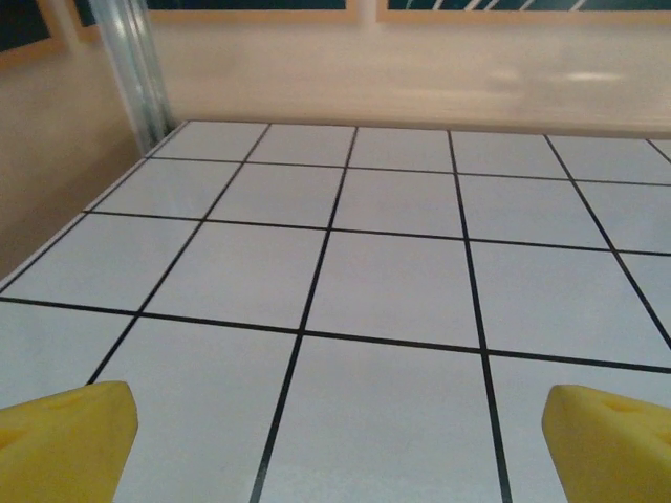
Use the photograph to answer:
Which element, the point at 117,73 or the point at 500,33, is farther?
the point at 117,73

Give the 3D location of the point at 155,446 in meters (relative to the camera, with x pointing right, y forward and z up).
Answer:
(-0.079, 0.183, -0.086)

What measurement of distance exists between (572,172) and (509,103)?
12.0 centimetres

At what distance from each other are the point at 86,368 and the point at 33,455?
0.576 ft

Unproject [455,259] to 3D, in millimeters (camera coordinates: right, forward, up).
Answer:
(83, 281, -4)

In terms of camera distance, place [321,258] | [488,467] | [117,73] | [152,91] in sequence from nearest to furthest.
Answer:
[488,467], [321,258], [117,73], [152,91]

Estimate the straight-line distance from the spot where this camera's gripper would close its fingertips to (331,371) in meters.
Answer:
0.122

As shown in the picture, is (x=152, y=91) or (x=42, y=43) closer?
(x=42, y=43)

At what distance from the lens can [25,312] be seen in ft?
0.819

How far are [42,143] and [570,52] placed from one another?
50.8 cm

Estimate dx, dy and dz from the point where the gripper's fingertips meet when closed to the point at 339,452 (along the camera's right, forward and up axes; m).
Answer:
(0.001, 0.086, -0.052)

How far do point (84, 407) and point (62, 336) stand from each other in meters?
0.191

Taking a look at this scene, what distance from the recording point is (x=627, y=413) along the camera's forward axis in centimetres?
7.5

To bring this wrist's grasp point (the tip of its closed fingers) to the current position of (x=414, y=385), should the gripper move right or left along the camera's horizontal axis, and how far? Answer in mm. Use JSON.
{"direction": "right", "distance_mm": 39}

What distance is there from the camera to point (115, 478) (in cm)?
8.8

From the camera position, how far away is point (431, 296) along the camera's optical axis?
254 millimetres

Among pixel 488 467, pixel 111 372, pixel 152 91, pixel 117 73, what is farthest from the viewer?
pixel 152 91

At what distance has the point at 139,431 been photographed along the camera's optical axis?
189mm

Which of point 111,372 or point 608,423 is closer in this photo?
point 608,423

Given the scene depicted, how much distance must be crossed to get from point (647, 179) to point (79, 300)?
45.5 centimetres

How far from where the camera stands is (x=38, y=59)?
0.356m

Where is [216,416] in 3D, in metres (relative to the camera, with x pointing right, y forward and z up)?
(-0.055, 0.194, -0.077)

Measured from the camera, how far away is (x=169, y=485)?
0.170 m

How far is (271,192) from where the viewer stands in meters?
0.356

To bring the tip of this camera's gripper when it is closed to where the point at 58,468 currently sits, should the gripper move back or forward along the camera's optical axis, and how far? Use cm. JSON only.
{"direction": "back", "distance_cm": 2.4}

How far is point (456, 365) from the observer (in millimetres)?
214

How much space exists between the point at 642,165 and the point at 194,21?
1.552 feet
